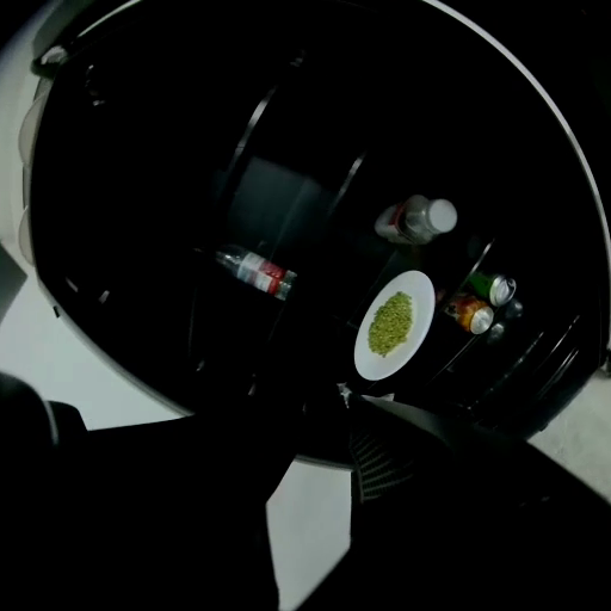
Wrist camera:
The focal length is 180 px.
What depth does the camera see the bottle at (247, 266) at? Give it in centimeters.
33.5 centimeters
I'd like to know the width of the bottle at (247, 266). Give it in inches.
2.3 inches
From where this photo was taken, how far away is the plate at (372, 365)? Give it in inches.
8.4 inches
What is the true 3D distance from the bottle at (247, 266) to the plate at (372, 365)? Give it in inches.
11.2 inches
